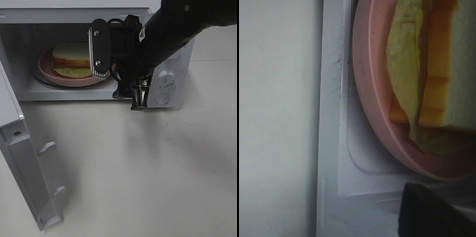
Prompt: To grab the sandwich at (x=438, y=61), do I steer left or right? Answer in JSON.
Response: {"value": "right"}

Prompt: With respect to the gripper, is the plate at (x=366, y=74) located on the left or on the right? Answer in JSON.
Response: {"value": "right"}

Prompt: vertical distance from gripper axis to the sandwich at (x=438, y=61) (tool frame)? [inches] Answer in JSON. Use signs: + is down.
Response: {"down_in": -0.9}

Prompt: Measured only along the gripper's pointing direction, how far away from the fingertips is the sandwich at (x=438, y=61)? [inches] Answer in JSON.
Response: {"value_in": 6.2}

